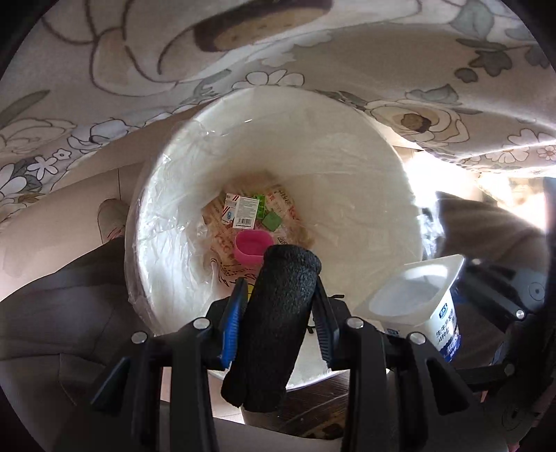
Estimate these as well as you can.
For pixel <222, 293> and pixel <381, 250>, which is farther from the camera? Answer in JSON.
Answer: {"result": "pixel <222, 293>"}
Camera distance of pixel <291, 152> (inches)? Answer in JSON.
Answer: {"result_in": 9.3}
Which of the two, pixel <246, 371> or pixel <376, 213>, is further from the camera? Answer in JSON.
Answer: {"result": "pixel <376, 213>"}
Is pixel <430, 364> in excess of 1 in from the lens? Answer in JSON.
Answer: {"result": true}
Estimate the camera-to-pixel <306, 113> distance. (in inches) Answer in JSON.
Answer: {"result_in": 6.0}
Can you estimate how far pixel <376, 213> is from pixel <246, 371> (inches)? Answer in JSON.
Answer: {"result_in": 8.0}
